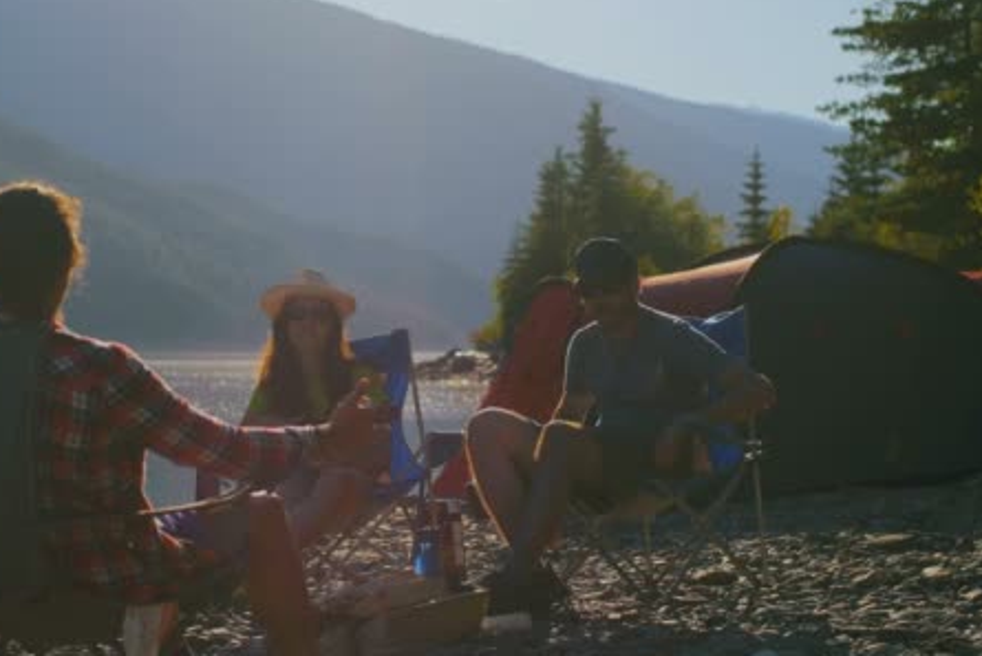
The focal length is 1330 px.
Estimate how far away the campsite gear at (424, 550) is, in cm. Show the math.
Edge pixels: (426, 524), (426, 578)
True size ~ 19.0 cm
Size in the image = 578 - 524 = 54 px
Distance from the camera = focal length * true size / size in the image = 1330 * 19.0 / 54 = 468.0 cm
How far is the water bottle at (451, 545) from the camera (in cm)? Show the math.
Edge pixels: (448, 500), (455, 591)
True size ~ 32.2 cm
Size in the image = sqrt((455 - 448)**2 + (591 - 500)**2) = 91 px
Distance from the camera = focal length * true size / size in the image = 1330 * 32.2 / 91 = 470.6 cm
